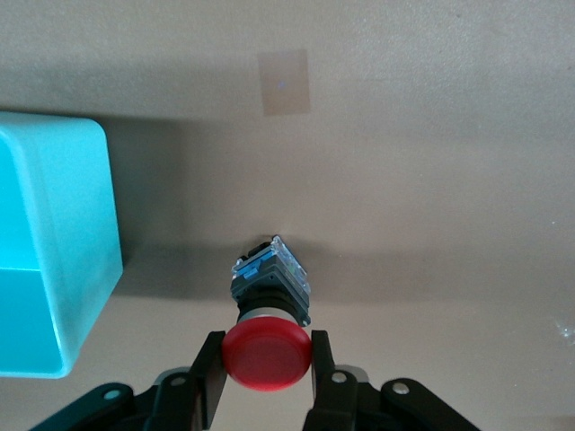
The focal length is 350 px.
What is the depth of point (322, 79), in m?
0.17
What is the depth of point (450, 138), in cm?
18.2
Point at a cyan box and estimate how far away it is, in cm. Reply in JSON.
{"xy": [60, 259], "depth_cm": 13.7}
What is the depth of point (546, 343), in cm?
23.7
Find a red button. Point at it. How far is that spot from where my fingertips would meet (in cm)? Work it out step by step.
Where the fingertips would meet: at (268, 351), depth ≈ 16.4 cm
Red button: at (266, 350), depth ≈ 13.8 cm
Ahead = object depth − fingertip depth = 13.8 − 16.4 = -2.6 cm
Right of the fingertips ≈ 0.1 cm
Down from the fingertips ≈ -1.0 cm
Distance = √(ahead² + right² + down²) = √((-2.6)² + 0.1² + (-1.0)²) = 2.8 cm
